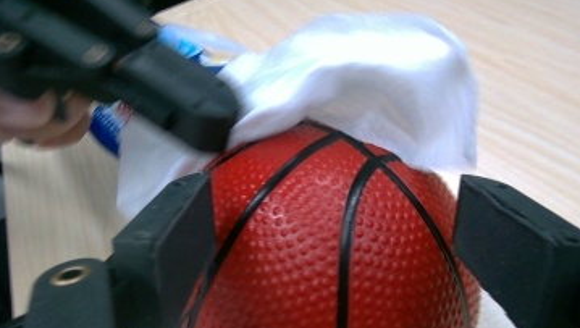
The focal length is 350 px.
Along the viewing direction, how far away is the spot at (311, 280)?
A: 18.5 cm B: 39.5 cm C: 8.7 cm D: 84.3 cm
-> C
How far apart, point to point, are the spot at (204, 236) and the spot at (136, 278)?
A: 4.1 cm B: 2.2 cm
-> B
Please tell me the depth of the spot at (136, 278) as seen from the camera.
A: 6.1 cm B: 9.6 cm
-> A
Say which is more distant from the camera: the spot at (559, 207) or the ball at (333, 260).
A: the ball at (333, 260) B: the spot at (559, 207)
-> B
Which is further into the scene, the spot at (458, 319) or the spot at (364, 126)?
A: the spot at (364, 126) B: the spot at (458, 319)
-> A
Depth check: is the spot at (204, 236) in front of the spot at (104, 49) from the camera's point of view?
A: Yes B: No
-> A
Please compute the straight-line distance between the spot at (458, 319) and the ball at (333, 260).
A: 2.2 cm B: 8.1 cm C: 4.2 cm D: 15.3 cm
-> C
